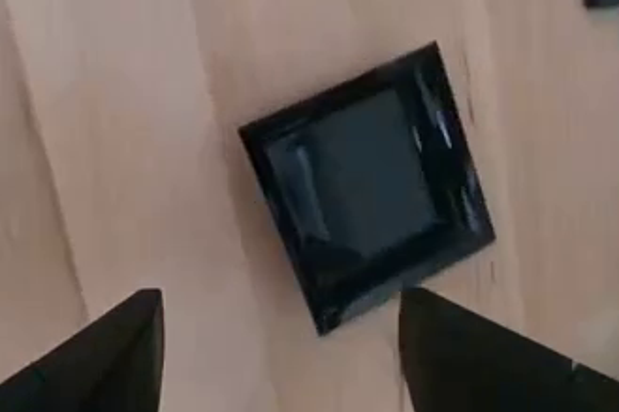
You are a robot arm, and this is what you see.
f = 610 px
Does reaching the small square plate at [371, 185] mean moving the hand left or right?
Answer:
Right
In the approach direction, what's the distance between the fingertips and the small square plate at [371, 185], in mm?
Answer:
74 millimeters
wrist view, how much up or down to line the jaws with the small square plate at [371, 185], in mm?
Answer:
Up 3 millimeters
